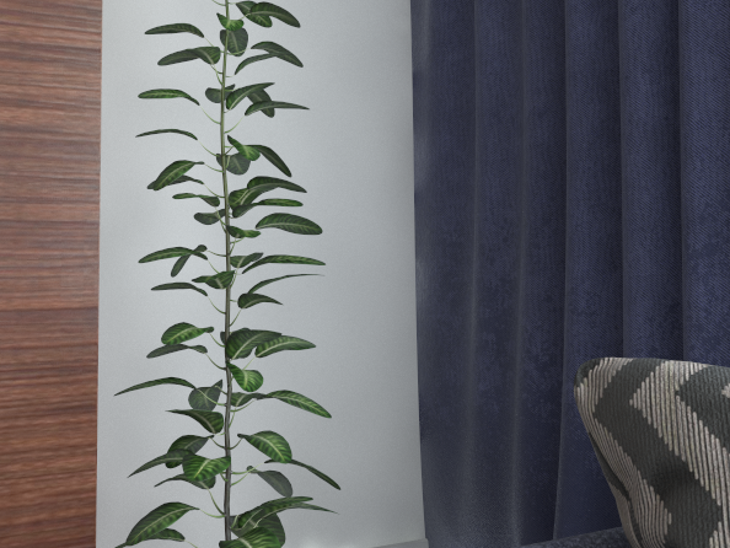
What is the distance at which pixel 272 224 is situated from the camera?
228 cm

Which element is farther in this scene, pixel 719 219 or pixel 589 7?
pixel 589 7

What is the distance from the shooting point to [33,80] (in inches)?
61.8

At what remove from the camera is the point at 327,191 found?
296 centimetres

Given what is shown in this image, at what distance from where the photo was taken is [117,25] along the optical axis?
269 cm

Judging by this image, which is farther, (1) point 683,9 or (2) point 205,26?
(2) point 205,26

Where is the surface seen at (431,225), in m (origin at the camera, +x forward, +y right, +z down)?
(2.98, 0.18, -0.13)

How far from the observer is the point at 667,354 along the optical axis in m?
2.25

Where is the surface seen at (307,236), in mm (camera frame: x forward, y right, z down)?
(2932, -152, -102)

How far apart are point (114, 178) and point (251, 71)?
0.46 metres

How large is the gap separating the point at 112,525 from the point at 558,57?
5.02 ft

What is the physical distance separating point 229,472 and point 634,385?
148 cm

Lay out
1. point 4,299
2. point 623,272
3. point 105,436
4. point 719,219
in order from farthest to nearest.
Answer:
1. point 105,436
2. point 623,272
3. point 719,219
4. point 4,299

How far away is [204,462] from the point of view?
210cm

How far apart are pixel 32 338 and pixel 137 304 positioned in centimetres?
114

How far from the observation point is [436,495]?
3021 millimetres

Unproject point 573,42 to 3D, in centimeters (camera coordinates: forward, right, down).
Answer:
(240, 47, -52)

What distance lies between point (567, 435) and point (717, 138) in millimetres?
760

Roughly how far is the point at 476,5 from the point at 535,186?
0.53 metres

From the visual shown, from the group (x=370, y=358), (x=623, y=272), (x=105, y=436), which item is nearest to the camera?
(x=623, y=272)

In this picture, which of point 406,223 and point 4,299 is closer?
point 4,299

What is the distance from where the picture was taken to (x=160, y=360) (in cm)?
274

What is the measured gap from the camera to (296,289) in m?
2.91
